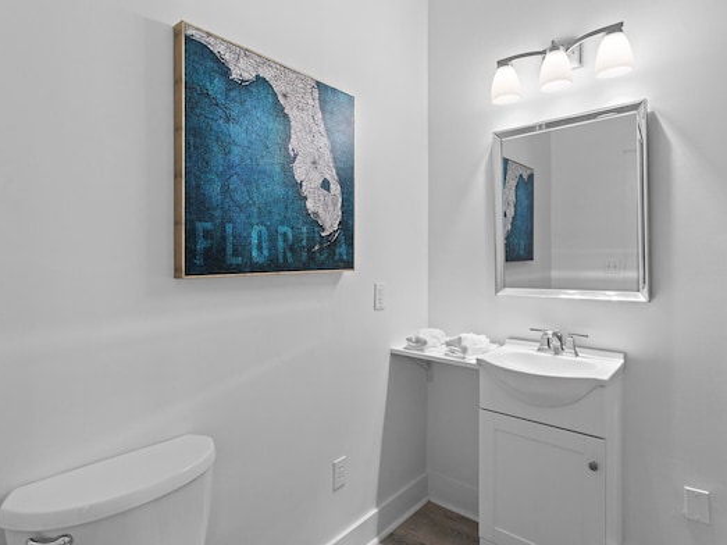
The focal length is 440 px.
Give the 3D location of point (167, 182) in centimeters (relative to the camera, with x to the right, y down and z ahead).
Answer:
(-54, -25, 121)

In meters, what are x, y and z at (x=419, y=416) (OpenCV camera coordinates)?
(0.29, 0.74, 2.27)

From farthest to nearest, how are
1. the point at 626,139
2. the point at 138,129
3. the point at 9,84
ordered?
the point at 626,139 → the point at 138,129 → the point at 9,84

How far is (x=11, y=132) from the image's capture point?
950 mm

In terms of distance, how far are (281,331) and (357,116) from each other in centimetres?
94

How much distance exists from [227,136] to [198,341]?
606 millimetres

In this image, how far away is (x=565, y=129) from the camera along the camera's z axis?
1.82m

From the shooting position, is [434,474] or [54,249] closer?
[54,249]

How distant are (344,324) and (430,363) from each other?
0.70 m

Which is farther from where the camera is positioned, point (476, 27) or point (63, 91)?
point (476, 27)

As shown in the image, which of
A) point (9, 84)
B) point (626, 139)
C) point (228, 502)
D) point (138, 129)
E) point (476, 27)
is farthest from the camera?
point (476, 27)

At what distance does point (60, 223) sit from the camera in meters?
1.02

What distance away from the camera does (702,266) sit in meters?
1.52

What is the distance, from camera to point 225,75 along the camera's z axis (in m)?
1.29

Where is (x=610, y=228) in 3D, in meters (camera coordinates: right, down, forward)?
(0.98, -0.17, 1.72)

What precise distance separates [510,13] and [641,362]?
1.61 meters

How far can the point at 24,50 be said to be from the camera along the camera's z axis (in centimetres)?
96

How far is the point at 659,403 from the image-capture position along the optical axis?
1.62 metres

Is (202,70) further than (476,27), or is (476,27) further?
(476,27)

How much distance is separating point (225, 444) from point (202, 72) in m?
1.10

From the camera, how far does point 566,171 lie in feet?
6.06

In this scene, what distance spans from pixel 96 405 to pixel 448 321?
1.58 m

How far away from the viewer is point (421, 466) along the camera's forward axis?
2.29m
